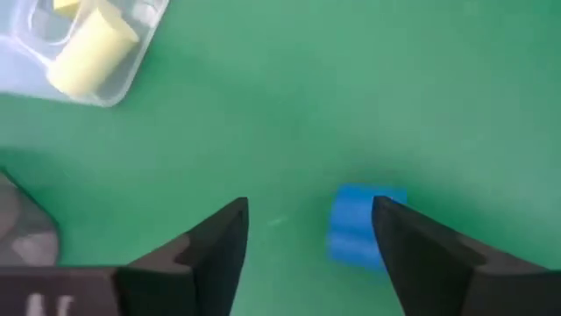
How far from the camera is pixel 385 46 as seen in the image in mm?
143

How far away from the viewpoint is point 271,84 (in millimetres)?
166

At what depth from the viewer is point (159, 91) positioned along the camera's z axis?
197mm

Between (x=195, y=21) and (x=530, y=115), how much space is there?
0.192 meters

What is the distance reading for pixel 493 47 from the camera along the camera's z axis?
126 millimetres

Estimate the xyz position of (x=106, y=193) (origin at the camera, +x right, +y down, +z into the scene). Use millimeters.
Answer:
(-131, 25, 211)

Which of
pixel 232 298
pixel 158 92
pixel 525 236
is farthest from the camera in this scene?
pixel 158 92

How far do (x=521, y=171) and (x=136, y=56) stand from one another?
23.6 cm

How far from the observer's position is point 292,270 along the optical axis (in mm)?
156

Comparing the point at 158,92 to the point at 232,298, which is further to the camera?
the point at 158,92

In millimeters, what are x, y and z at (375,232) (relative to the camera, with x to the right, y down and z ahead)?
(34, 26, 101)

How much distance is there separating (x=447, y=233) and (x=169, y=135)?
17.2 cm

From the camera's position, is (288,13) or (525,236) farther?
(288,13)

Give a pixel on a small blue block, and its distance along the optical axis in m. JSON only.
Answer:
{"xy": [361, 226], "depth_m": 0.125}

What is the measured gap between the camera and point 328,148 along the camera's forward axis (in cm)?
15.2

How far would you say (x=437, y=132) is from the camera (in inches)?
5.25

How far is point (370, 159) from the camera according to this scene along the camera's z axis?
0.472 feet

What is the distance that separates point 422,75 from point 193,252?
0.130 m
